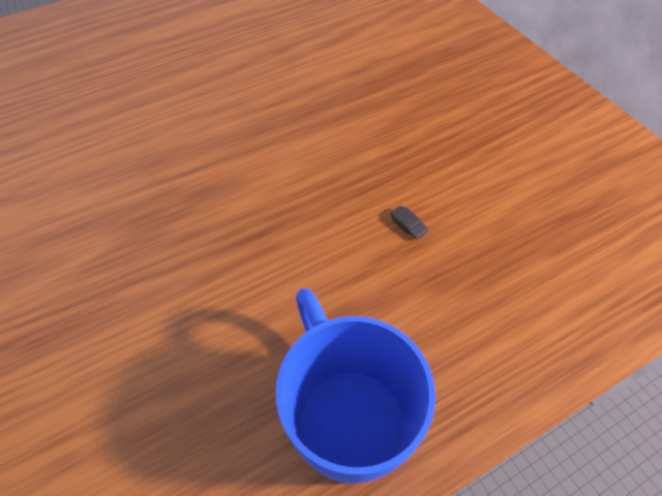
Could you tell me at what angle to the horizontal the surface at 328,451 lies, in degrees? 0°
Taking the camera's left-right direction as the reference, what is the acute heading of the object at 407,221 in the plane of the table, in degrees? 51°
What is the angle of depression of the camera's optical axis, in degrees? 56°
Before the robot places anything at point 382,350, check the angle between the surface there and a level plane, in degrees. 86°
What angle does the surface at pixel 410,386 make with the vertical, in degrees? 5°
